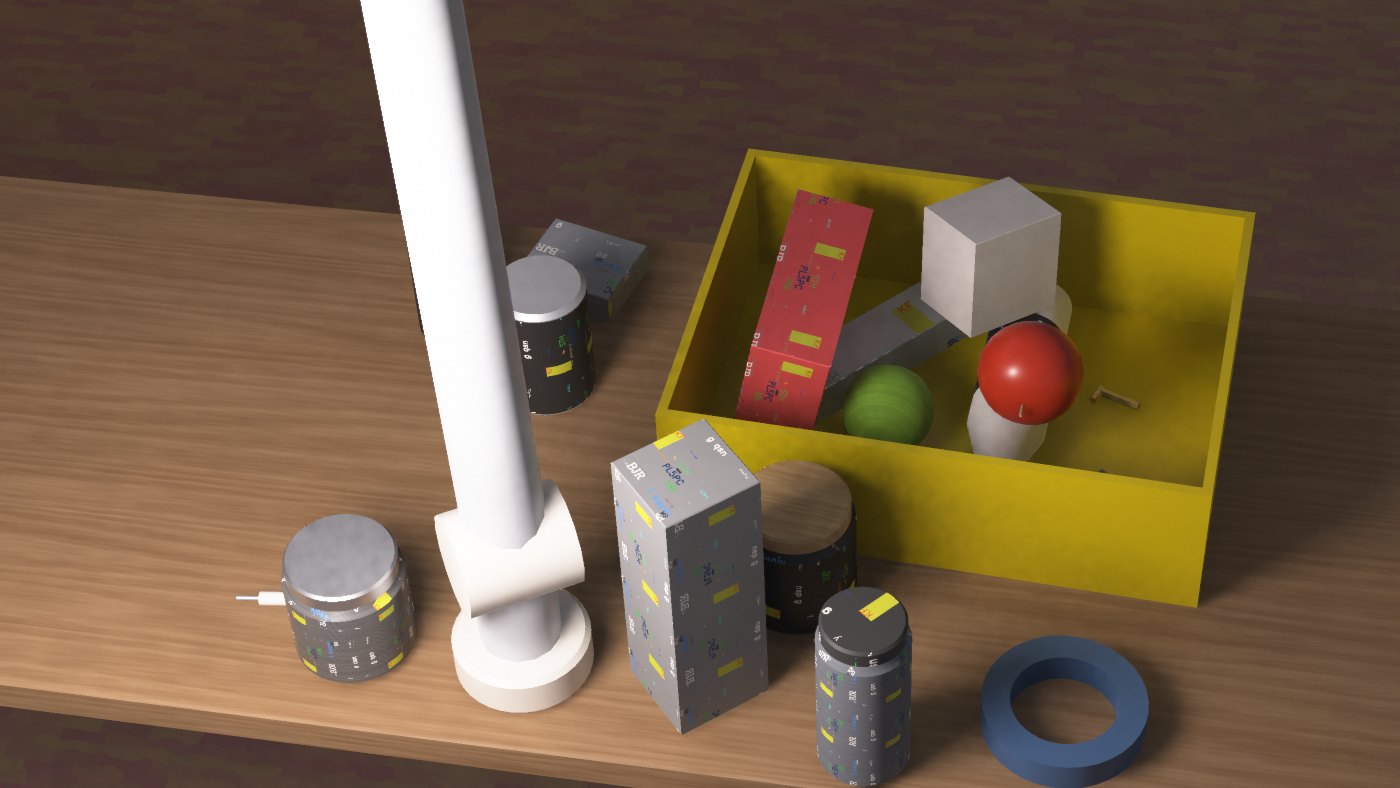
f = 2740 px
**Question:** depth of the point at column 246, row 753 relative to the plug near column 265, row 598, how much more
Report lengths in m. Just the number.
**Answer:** 0.96

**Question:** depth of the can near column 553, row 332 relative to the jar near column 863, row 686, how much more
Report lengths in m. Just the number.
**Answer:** 0.28

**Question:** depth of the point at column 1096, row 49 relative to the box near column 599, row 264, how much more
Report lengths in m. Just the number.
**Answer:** 1.53

